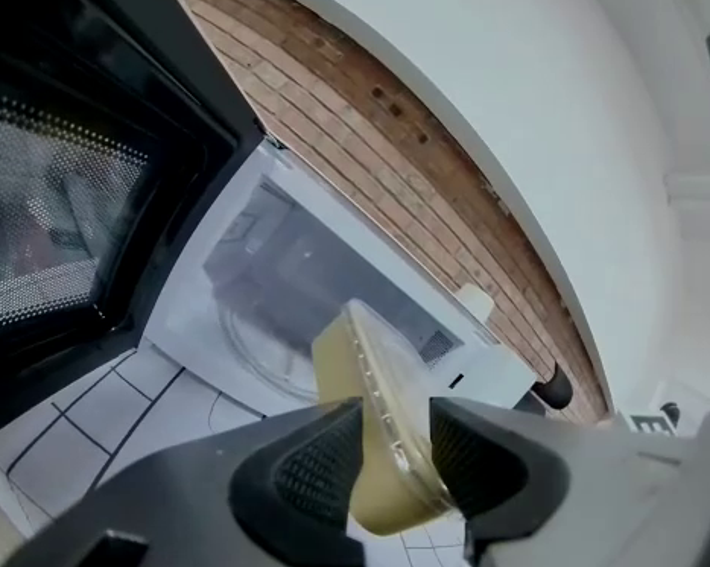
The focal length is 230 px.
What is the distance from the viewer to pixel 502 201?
68.2 centimetres

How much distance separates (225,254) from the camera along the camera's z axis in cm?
34.3

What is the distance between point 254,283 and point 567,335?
141.8 cm

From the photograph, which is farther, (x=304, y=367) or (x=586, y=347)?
(x=586, y=347)

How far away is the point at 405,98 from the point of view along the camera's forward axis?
0.571 metres

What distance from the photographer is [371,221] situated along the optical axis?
0.203m

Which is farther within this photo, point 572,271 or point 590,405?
point 590,405

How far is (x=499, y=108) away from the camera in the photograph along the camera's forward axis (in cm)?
47.3

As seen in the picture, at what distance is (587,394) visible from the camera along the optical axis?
3.677 ft

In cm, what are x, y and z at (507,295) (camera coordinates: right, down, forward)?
(58.8, 4.7, 77.2)

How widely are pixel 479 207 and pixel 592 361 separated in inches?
52.22

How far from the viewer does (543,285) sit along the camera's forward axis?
31.09 inches

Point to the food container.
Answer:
(379, 417)

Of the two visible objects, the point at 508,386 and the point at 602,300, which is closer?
the point at 508,386

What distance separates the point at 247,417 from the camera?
9.31 inches

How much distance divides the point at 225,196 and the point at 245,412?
9.08 inches

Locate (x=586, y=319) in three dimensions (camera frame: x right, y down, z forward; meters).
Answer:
(1.042, 0.168, 0.729)

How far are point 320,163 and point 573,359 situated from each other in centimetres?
163.8
